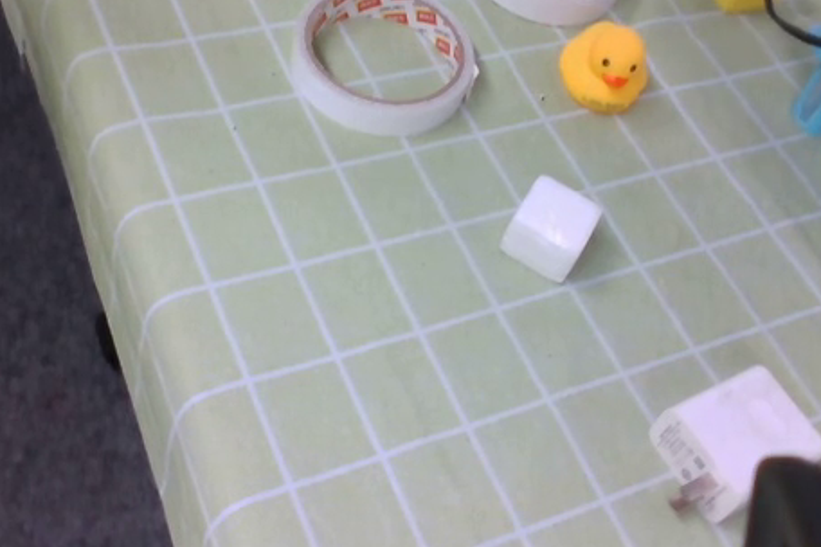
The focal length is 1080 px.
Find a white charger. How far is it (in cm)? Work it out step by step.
Pixel: (739, 438)
Endpoints: (675, 478), (794, 403)
Apparent span = √((794 − 675)² + (478 − 403)²) = 141 px
Actual span ≈ 6.1 cm
Depth = focal length × actual span ÷ apparent span = 1080 × 6.1 ÷ 141 = 46.7 cm
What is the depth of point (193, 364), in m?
0.46
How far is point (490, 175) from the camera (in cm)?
54.4
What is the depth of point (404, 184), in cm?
53.1
